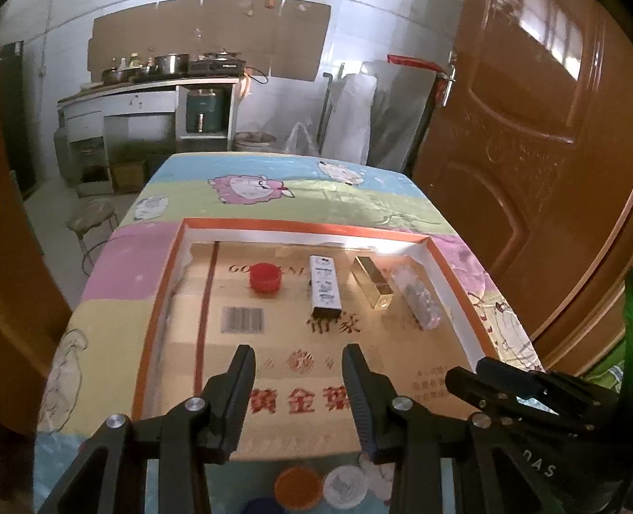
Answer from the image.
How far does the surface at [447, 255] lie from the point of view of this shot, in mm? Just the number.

376

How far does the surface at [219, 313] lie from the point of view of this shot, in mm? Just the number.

214

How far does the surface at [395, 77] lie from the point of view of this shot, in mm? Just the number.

1311

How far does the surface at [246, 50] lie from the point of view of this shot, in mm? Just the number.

1444

